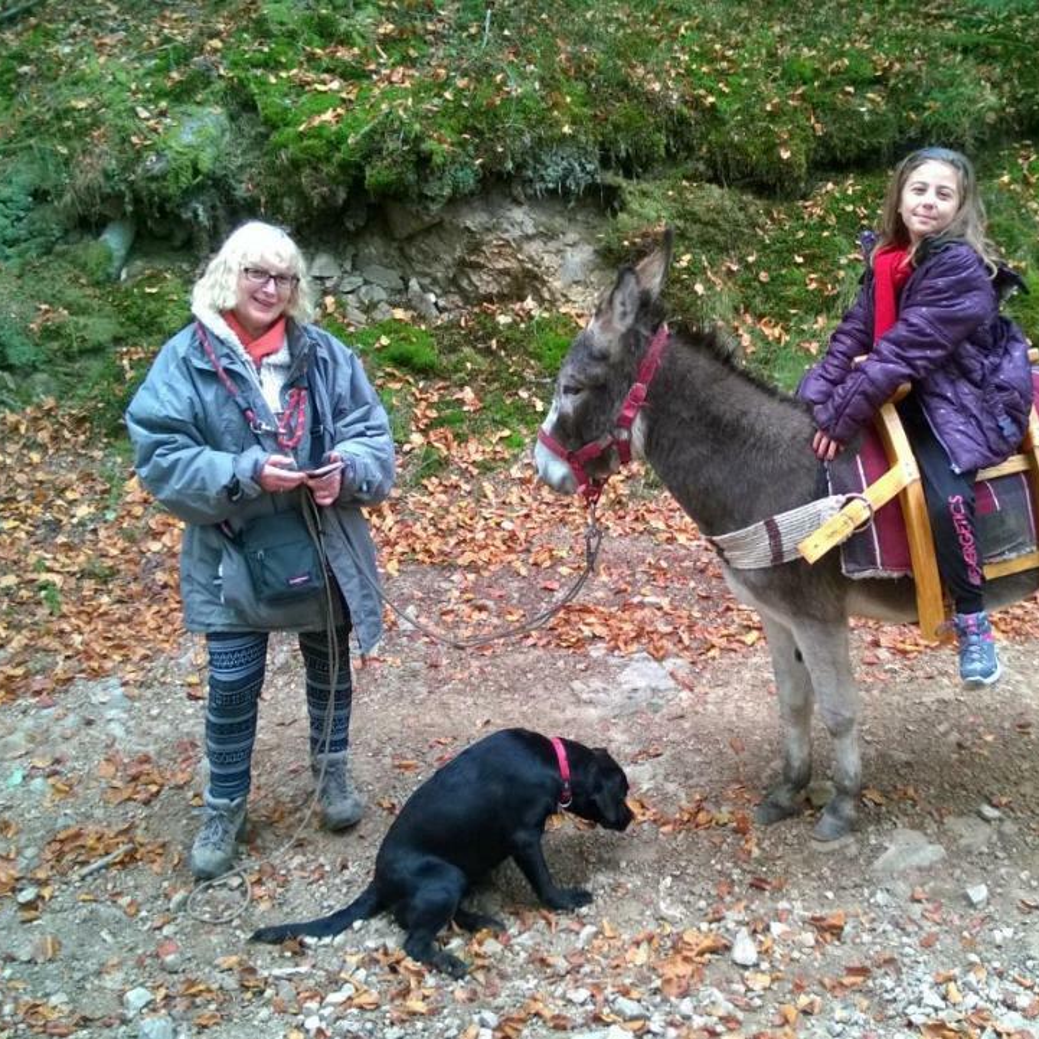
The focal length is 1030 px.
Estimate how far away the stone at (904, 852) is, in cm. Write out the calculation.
Opposite edges: (871, 865), (945, 851)
True size ~ 33.6 cm
Apparent size = sqrt((945 - 871)**2 + (865 - 851)**2) = 75 px
Distance = focal length * true size / apparent size = 1030 * 33.6 / 75 = 461.4 cm
